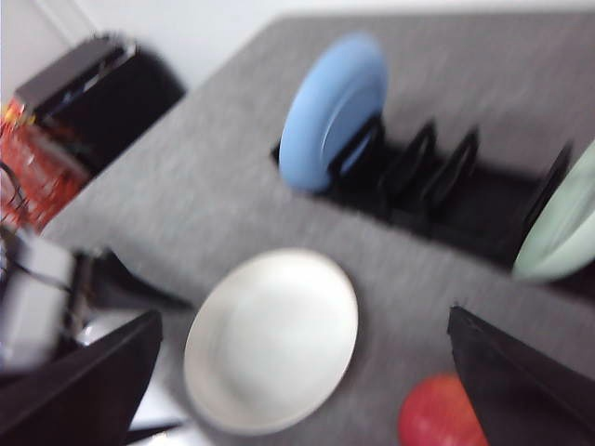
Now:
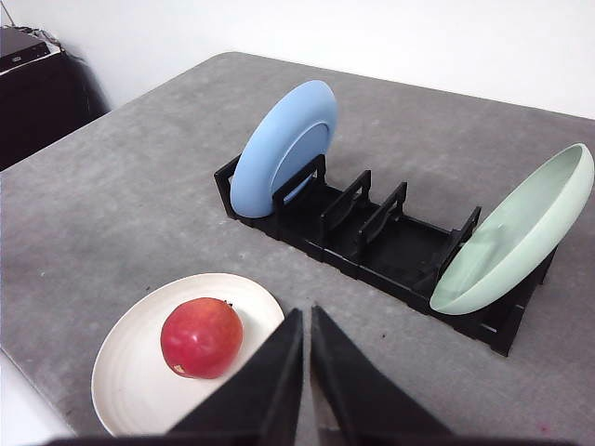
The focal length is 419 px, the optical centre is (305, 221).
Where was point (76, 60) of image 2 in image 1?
[152, 56]
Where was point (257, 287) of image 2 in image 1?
[325, 262]
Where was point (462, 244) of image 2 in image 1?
[553, 191]
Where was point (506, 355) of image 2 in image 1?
out of view
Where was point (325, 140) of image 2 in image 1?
[377, 98]
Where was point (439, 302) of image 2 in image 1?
[520, 262]
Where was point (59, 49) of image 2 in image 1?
[134, 52]
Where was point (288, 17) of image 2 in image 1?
out of view
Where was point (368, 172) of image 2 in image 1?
[431, 122]
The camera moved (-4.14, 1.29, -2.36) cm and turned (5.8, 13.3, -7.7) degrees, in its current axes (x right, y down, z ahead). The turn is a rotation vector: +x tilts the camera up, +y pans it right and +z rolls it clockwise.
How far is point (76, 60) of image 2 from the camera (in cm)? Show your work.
Match in image 1: (152, 56)
Lens distortion: small
Corrected for the turn = (152, 56) rotated by (-5.8, -13.3, 7.7) degrees = (62, 61)
Shift in x = 62 − 76 = -14 px
Pixels from centre = 62 − 305 = -243 px
Depth = (focal length × move right − pixels from centre × move ahead) / shift = (419 × (-4.14) − (-243) × (-2.36)) / (-14) = (-1734.66 − 573.48) / (-14) = -2308.14 / (-14) = 164.9 cm
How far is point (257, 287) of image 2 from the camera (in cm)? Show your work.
Match in image 1: (325, 262)
Lens distortion: small
Corrected for the turn = (325, 262) rotated by (-5.8, -13.3, 7.7) degrees = (218, 302)
Shift in x = 218 − 257 = -39 px
Pixels from centre = 218 − 305 = -87 px
Depth = (focal length × move right − pixels from centre × move ahead) / shift = (419 × (-4.14) − (-87) × (-2.36)) / (-39) = (-1734.66 − 205.32) / (-39) = -1939.98 / (-39) = 49.7 cm
